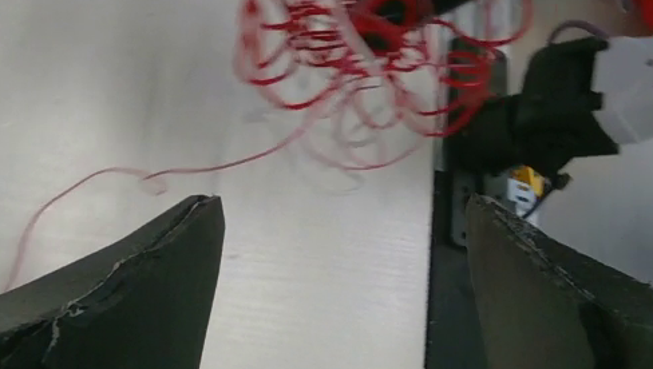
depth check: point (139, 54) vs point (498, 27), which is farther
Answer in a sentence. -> Checking point (139, 54) against point (498, 27), the farther from the camera turns out to be point (498, 27).
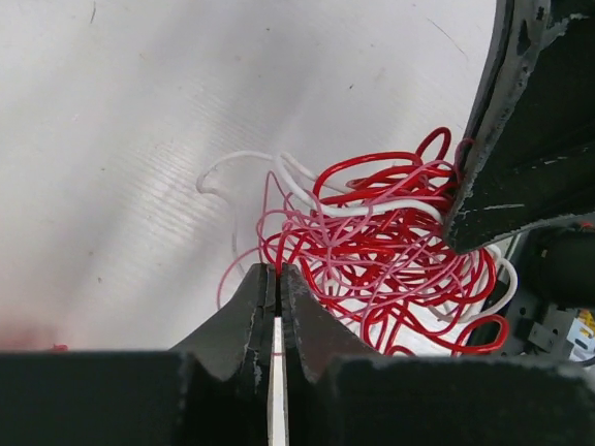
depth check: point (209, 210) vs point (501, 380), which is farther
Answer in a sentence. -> Checking point (209, 210) against point (501, 380), the farther from the camera turns out to be point (209, 210).
